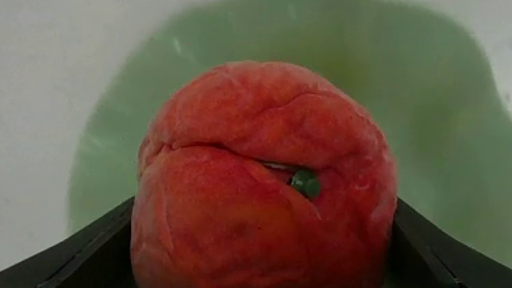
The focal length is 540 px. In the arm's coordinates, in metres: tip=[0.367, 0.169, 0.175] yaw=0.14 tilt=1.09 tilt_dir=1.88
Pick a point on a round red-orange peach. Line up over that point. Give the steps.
Round red-orange peach: at (265, 201)
Going straight down, the gripper lands at: (262, 206)
Offset right in the image ~ 0.016 m
Offset up in the image ~ -0.002 m
Image right, in the arm's axes = (cos(yaw), sin(yaw)) = (cos(0.14), sin(0.14)) = (0.990, 0.140)
Image up, in the arm's axes = (-sin(yaw), cos(yaw)) = (-0.140, 0.990)
Move = offset right * image right + offset up * image up = 0.016 * (0.990, 0.140) + (-0.002) * (-0.140, 0.990) = (0.016, 0.000) m
Goal = tip + move = (0.367, 0.169) + (0.016, 0.000) = (0.383, 0.169) m
Distance to move = sqrt(0.016**2 + 0.000**2) = 0.016 m
Lined up before moving (within 0.02 m)? 0.016 < 0.02, so yes
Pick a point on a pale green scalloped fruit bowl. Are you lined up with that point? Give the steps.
Pale green scalloped fruit bowl: at (484, 146)
Going straight down, the gripper lands at: (262, 206)
Offset right in the image ~ 0.063 m
Offset up in the image ~ 0.030 m
Image right, in the arm's axes = (cos(yaw), sin(yaw)) = (cos(0.14), sin(0.14)) = (0.990, 0.140)
Image up, in the arm's axes = (-sin(yaw), cos(yaw)) = (-0.140, 0.990)
Move = offset right * image right + offset up * image up = 0.063 * (0.990, 0.140) + 0.030 * (-0.140, 0.990) = (0.058, 0.039) m
Goal = tip + move = (0.367, 0.169) + (0.058, 0.039) = (0.425, 0.208) m
Distance to move = sqrt(0.058**2 + 0.039**2) = 0.070 m
Lined up (within 0.02 m)? 0.070 >= 0.02, so no
